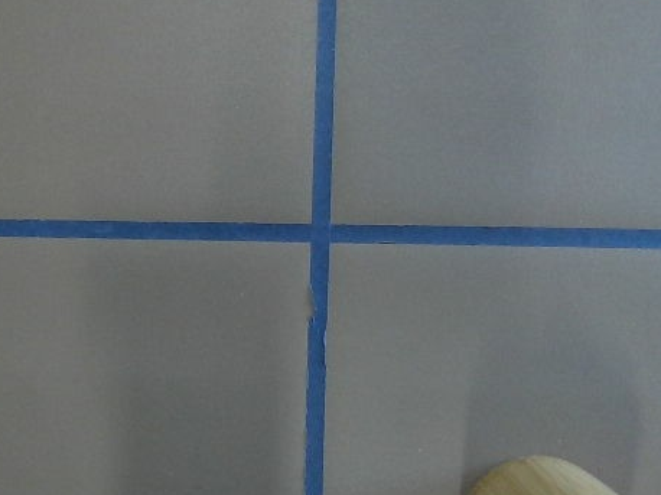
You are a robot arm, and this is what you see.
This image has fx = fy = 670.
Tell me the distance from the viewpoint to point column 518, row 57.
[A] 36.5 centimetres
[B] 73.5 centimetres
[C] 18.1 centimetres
A
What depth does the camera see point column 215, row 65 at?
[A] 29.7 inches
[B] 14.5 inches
B
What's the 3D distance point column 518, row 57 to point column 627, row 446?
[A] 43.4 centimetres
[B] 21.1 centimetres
B
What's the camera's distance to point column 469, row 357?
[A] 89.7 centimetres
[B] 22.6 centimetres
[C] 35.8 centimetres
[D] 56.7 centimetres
C
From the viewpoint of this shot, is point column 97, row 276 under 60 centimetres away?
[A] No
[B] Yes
B
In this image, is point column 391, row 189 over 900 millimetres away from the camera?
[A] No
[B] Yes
A
